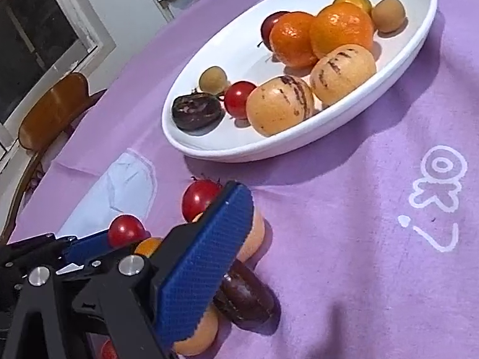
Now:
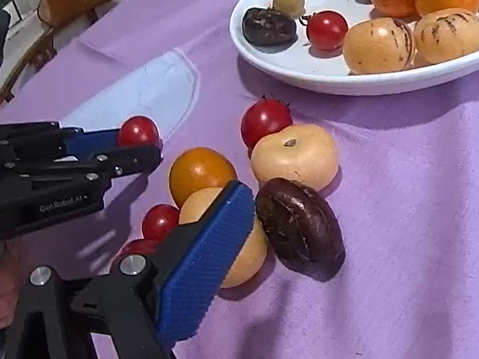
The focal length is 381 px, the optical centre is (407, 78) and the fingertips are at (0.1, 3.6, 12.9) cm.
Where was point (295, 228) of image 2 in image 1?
[219, 294]
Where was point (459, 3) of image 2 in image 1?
[348, 38]
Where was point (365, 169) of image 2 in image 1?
[291, 224]
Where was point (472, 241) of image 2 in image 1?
[384, 274]
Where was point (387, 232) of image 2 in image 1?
[316, 278]
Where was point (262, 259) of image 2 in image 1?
[216, 327]
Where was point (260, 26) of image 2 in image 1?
[185, 114]
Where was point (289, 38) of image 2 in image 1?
[215, 116]
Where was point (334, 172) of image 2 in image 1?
[262, 234]
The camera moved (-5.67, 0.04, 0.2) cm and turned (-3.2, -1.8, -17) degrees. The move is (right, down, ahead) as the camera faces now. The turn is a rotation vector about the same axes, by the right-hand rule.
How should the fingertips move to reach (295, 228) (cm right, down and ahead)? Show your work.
In image 1: (219, 294)
Lens distortion: too large to triangulate
Depth: about 13.8 cm
Right of the camera: about -4.4 cm
Down from the camera: about 5.9 cm
Offset = (right, down, depth) - fingertips = (-4.4, 5.9, 13.8) - (0.1, 3.6, 12.9) = (-4.5, 2.3, 0.9) cm
If I closed now, would that point be between the fingertips? no
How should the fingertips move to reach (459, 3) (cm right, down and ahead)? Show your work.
In image 1: (348, 38)
Lens distortion: small
With the camera's turn undone = (348, 38) rotated by (3.2, 1.8, 17) degrees = (377, 3)
Parallax in x = 377 - 459 = -82 px
Pixels from centre = 377 - 407 = -30 px
Depth = (focal length * move right - pixels from centre * move ahead) / parallax = (381 * (-5.67) - (-30) * 0.2) / (-82) = (-2160.27 - (-6)) / (-82) = -2154.27 / (-82) = 26.3 cm
Right of the camera = (x - centre x) * depth / focal length = (459 - 407) * 26.3 / 381 = 3.6 cm
Down from the camera = (y - centre y) * depth / focal length = (3 - 78) * 26.3 / 381 = -5.2 cm
Offset = (right, down, depth) - fingertips = (3.6, -5.2, 26.3) - (0.1, 3.6, 12.9) = (3.5, -8.8, 13.4) cm
If I closed now, would that point be between the fingertips? no
